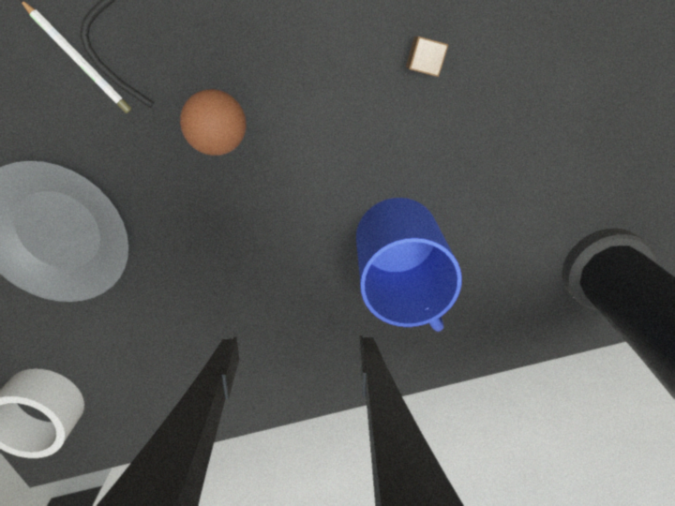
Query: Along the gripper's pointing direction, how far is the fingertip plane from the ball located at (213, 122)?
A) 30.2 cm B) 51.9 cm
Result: A
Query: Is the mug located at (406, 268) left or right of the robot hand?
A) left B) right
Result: B
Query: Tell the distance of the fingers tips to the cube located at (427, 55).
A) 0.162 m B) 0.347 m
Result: B
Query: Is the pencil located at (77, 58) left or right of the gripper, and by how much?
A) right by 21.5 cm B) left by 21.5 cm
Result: B
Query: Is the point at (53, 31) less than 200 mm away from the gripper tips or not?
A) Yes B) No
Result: B
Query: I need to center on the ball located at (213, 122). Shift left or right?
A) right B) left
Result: B
